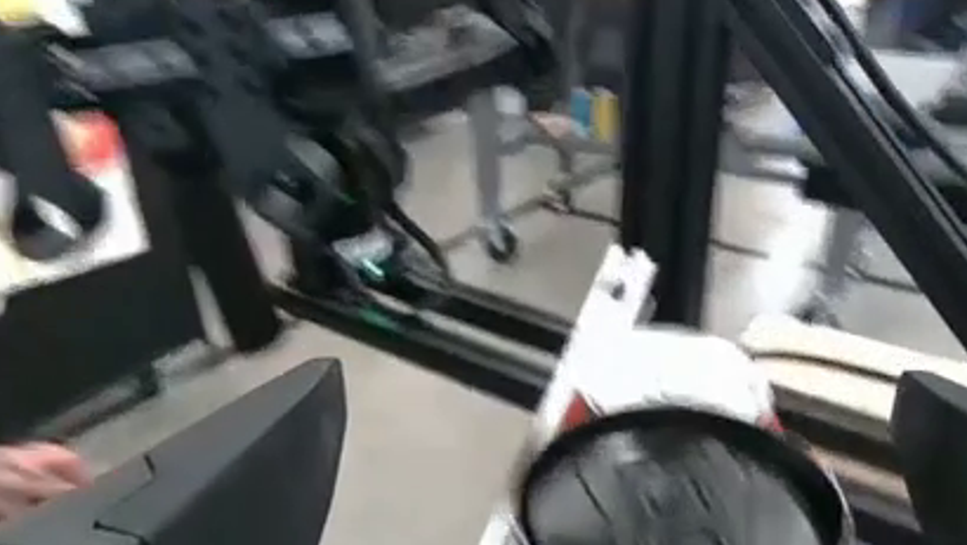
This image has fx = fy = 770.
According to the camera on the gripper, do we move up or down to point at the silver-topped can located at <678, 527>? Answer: Down.
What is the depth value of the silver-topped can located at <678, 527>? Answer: 5 inches.
